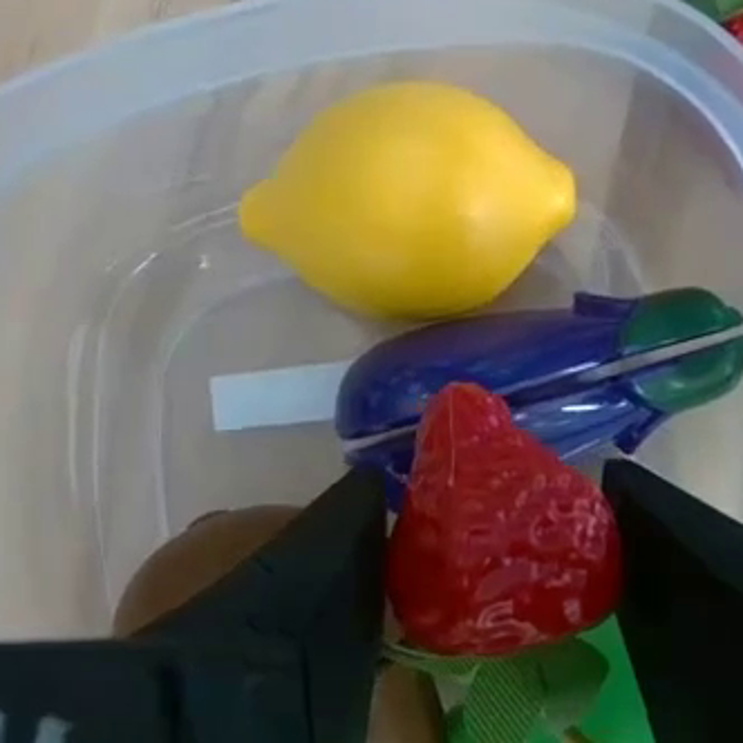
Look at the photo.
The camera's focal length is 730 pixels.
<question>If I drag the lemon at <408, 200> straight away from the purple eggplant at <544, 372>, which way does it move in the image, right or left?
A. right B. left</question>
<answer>B</answer>
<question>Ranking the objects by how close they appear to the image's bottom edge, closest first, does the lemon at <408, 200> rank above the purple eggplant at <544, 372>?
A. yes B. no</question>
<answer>B</answer>
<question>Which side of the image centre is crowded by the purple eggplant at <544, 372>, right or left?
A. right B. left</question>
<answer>A</answer>
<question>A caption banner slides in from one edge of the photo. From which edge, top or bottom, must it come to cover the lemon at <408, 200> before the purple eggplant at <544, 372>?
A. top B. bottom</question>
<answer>A</answer>
